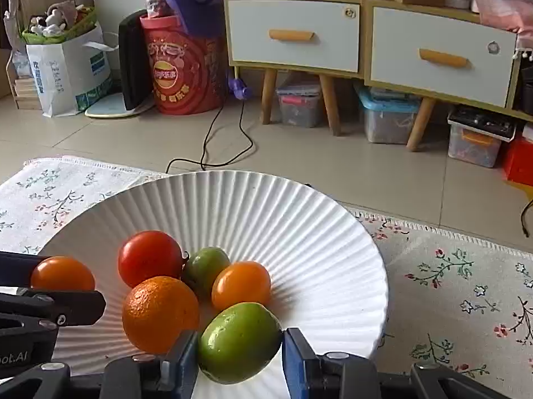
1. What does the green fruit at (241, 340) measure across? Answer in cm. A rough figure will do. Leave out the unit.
3
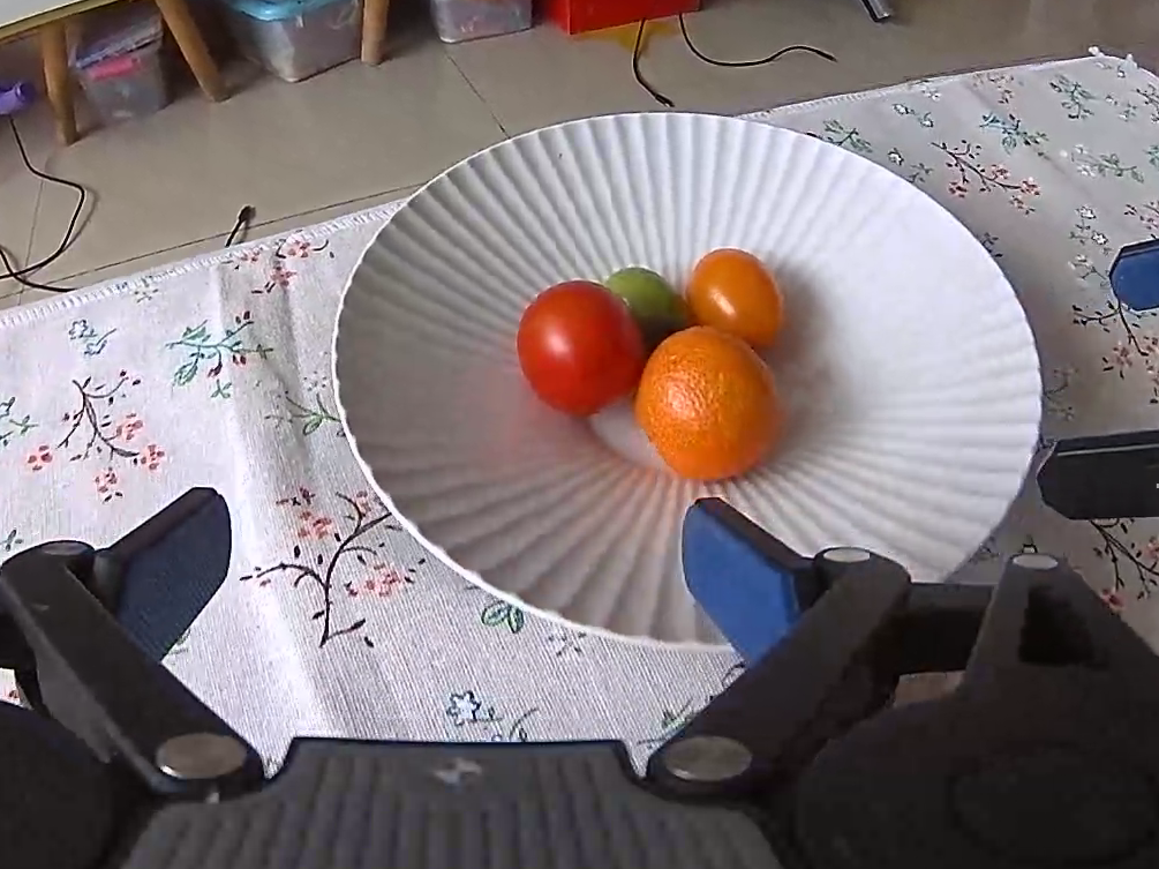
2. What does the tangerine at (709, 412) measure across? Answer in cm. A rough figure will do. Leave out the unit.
4
